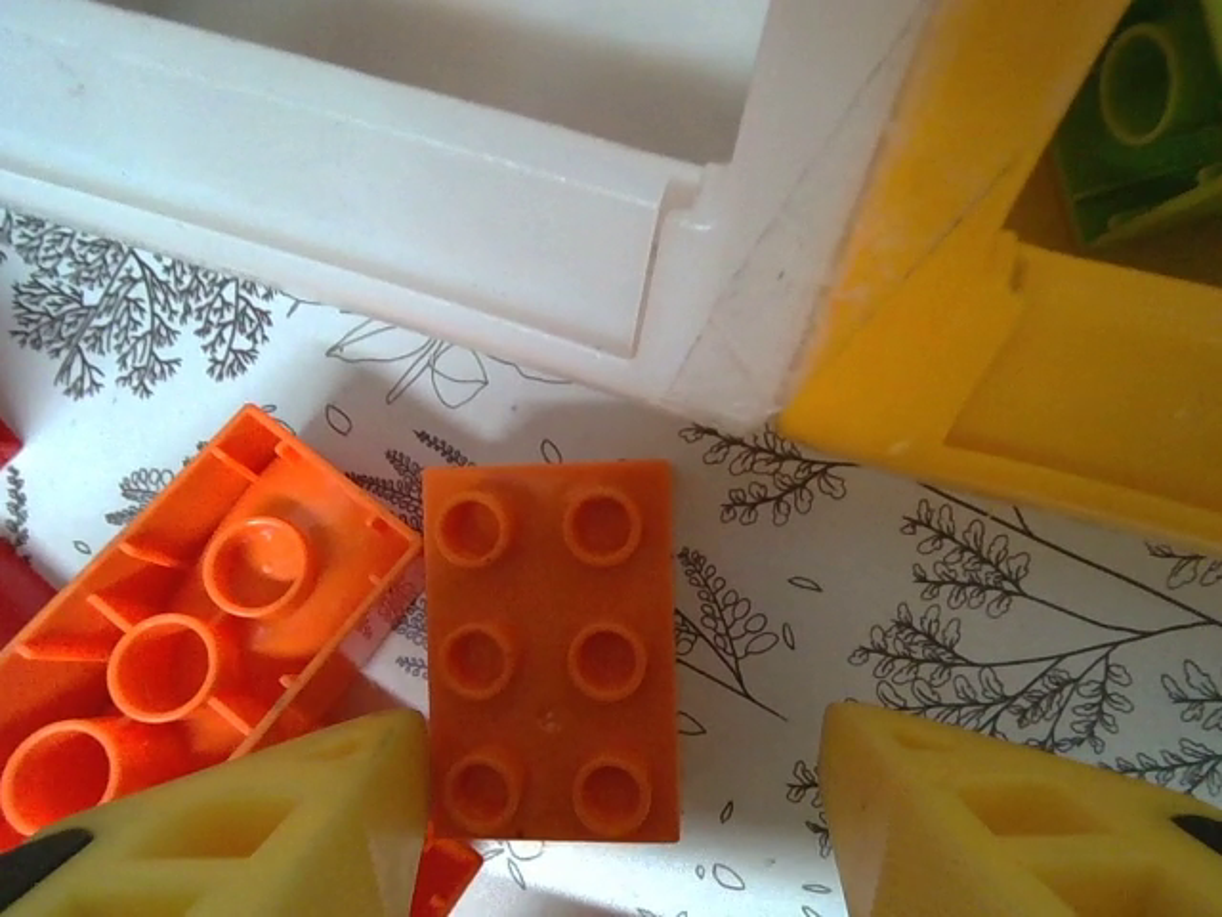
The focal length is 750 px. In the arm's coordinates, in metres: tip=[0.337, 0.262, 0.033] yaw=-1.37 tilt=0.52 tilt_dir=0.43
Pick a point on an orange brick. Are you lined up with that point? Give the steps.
Orange brick: pixel (550, 652)
Going straight down, the gripper lands at: (626, 742)
Offset right in the image ≈ -0.010 m
Offset up in the image ≈ 0.011 m
Image right, in the arm's axes = (cos(yaw), sin(yaw)) = (cos(-1.37), sin(-1.37)) = (0.199, -0.980)
Image up, in the arm's axes = (-sin(yaw), cos(yaw)) = (0.980, 0.199)
Move = offset right × image right + offset up × image up = -0.010 × (0.199, -0.980) + 0.011 × (0.980, 0.199) = (0.009, 0.012) m
Goal = tip + move = (0.337, 0.262) + (0.009, 0.012) = (0.346, 0.274) m
Distance to move = √(0.009² + 0.012²) = 0.015 m
Lined up (within 0.02 m)? 0.015 < 0.02, so yes
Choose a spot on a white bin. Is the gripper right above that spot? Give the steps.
White bin: pixel (384, 172)
Going straight down, the gripper lands at: (626, 742)
Offset right in the image ≈ -0.021 m
Offset up in the image ≈ 0.063 m
Image right, in the arm's axes = (cos(yaw), sin(yaw)) = (cos(-1.37), sin(-1.37)) = (0.199, -0.980)
Image up, in the arm's axes = (-sin(yaw), cos(yaw)) = (0.980, 0.199)
Move = offset right × image right + offset up × image up = -0.021 × (0.199, -0.980) + 0.063 × (0.980, 0.199) = (0.058, 0.033) m
Goal = tip + move = (0.337, 0.262) + (0.058, 0.033) = (0.395, 0.295) m
Distance to move = √(0.058² + 0.033²) = 0.067 m
Lined up (within 0.02 m)? 0.067 ≥ 0.02, so no
